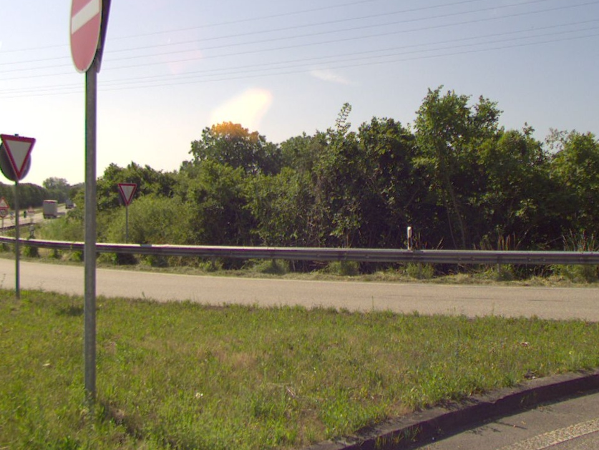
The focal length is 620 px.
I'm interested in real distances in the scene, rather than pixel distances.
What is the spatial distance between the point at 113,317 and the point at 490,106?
1659cm

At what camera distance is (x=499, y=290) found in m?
13.5

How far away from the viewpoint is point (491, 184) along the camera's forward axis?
23.8 metres

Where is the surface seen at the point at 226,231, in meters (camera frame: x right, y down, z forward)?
(-3.43, 0.30, 29.09)

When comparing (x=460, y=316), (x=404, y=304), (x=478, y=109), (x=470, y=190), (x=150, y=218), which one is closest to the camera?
(x=460, y=316)

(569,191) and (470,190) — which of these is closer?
(569,191)

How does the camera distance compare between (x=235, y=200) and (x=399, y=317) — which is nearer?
(x=399, y=317)

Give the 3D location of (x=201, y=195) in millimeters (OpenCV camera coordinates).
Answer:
(-4527, -1286, 28290)

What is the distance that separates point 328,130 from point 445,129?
5.06m

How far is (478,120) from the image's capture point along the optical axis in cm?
2105

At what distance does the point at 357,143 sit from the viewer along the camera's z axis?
26818 millimetres

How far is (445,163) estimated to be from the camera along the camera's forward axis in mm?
21805

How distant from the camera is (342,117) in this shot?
22.4m

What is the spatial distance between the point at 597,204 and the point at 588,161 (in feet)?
4.99

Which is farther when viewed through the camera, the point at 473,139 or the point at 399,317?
the point at 473,139

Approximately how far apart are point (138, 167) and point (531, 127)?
39450 mm

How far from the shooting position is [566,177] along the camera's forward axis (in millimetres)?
23816

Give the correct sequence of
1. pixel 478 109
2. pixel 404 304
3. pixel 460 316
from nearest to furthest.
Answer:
pixel 460 316
pixel 404 304
pixel 478 109

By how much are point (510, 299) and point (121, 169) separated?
4873cm

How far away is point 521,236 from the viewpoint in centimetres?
2284

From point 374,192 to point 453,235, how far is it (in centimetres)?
442

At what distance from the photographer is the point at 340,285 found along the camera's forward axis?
47.0 feet

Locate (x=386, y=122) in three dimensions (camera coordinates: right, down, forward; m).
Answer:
(3.19, -3.61, 22.85)
